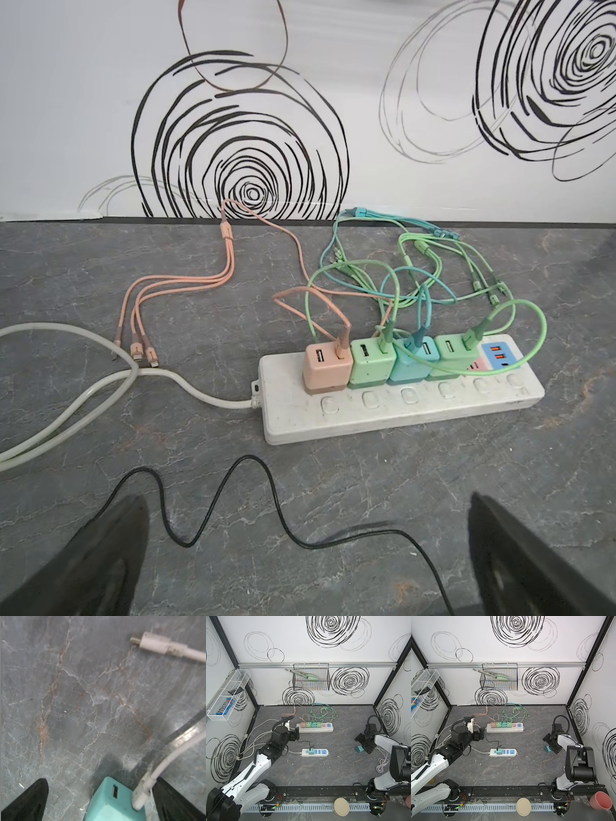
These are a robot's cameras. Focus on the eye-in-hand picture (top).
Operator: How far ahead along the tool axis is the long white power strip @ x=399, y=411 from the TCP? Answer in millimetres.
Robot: It's 196 millimetres.
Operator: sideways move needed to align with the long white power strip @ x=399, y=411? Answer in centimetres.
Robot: Around 9.2 centimetres right.
